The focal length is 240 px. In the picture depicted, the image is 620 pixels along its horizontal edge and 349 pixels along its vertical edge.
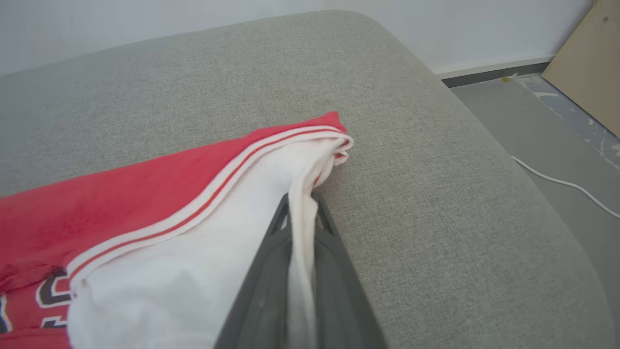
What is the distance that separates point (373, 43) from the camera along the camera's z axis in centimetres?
28.5

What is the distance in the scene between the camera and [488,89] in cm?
83.4

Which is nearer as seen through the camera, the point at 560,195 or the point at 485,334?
the point at 485,334

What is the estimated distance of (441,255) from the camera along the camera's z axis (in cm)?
14.2

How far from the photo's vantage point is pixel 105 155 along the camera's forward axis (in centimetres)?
18.0

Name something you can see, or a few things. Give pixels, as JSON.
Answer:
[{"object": "thin white cable", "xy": [562, 182]}]

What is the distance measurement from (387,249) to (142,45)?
35.6 cm

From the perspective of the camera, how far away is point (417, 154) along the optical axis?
0.184 m

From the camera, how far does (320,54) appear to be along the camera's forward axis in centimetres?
26.6

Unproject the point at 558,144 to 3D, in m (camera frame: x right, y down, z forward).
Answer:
(0.751, -0.086, 0.676)

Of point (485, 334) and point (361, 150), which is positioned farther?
point (361, 150)

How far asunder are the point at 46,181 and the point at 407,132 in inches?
11.04

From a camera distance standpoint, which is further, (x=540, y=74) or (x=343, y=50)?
(x=540, y=74)

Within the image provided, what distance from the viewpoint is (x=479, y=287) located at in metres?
0.134

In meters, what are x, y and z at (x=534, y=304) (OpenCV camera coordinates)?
(0.130, 0.075, 0.129)

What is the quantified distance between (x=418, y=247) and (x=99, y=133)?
26.0cm

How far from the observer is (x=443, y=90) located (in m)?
0.232

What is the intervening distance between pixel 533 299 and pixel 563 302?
19 millimetres
